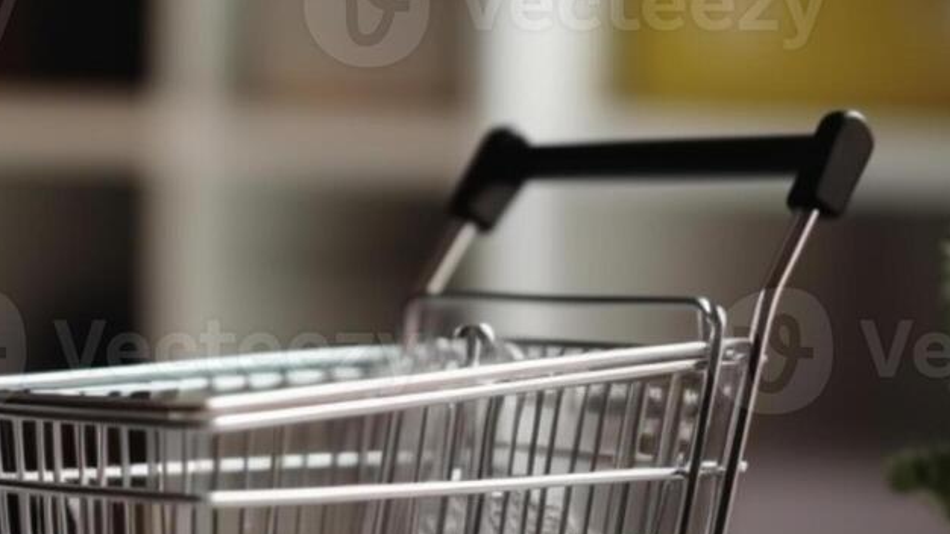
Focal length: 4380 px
Q1. Could you estimate how far the black cart handle at x=676, y=158 is from the camera? No need to be exact.
A1. 72 cm

